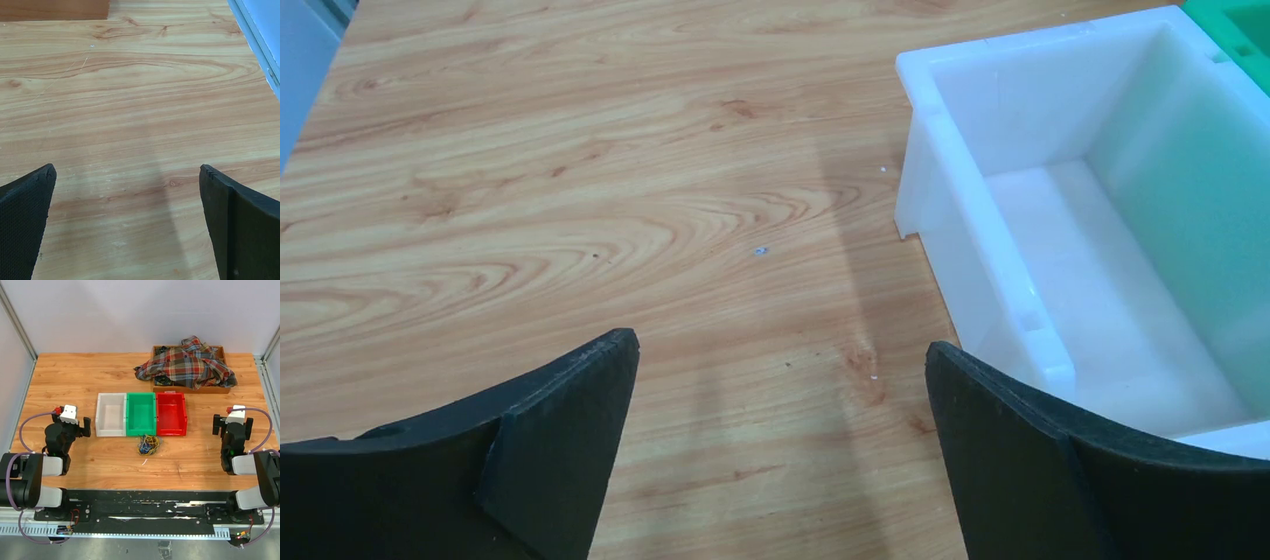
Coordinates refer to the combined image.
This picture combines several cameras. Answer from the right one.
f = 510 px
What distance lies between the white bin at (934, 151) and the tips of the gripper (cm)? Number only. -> 9.2
